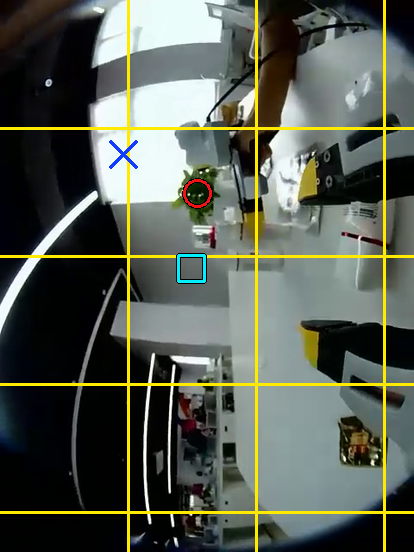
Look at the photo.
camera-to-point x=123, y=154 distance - 1.9m
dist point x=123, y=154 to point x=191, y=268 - 2.2m
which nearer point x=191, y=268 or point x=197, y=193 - point x=197, y=193
